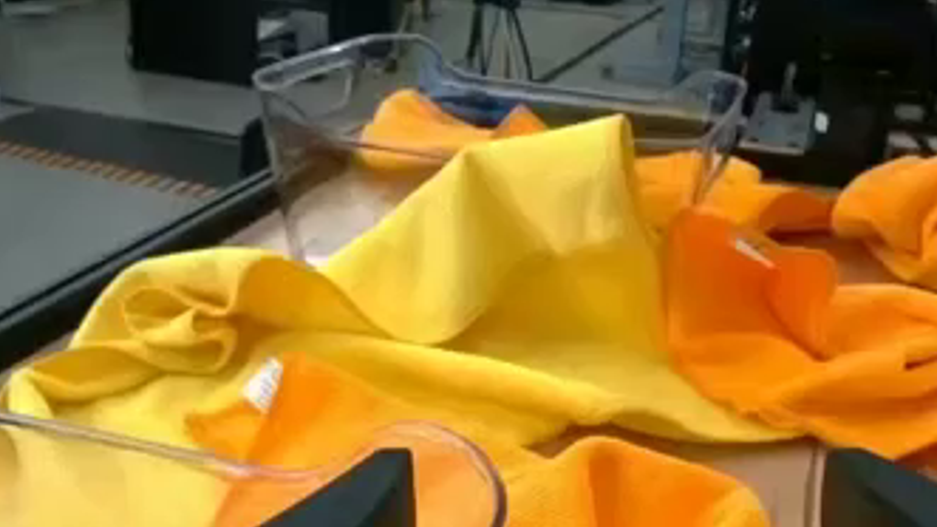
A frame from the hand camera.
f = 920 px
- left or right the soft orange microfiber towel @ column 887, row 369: right
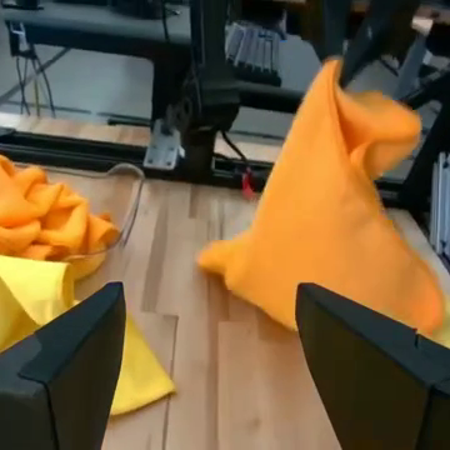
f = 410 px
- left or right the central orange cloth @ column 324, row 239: right
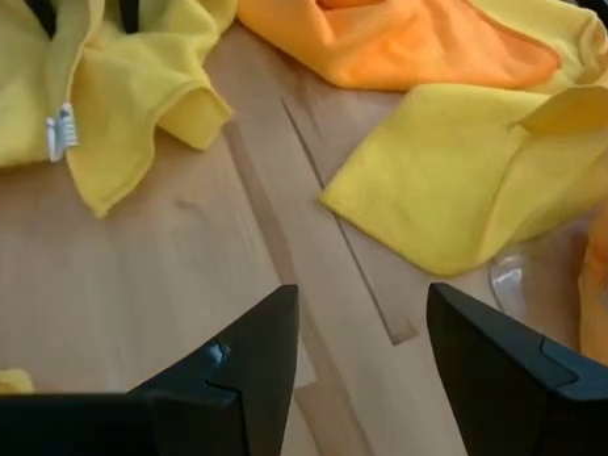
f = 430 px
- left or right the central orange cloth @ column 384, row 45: right
